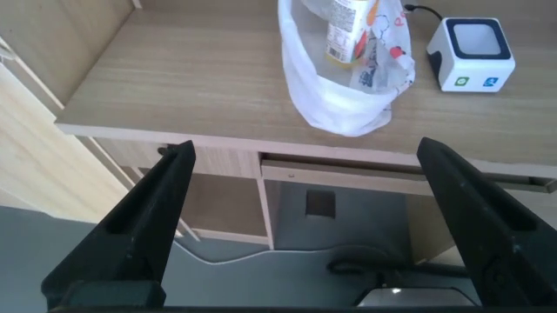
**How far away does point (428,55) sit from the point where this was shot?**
0.512 m

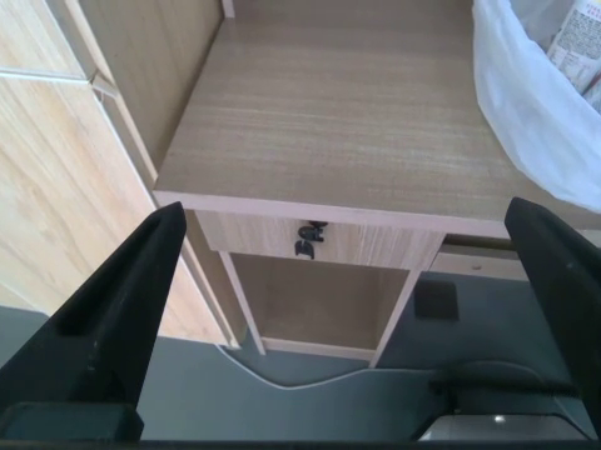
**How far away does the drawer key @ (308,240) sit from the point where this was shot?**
0.471 m

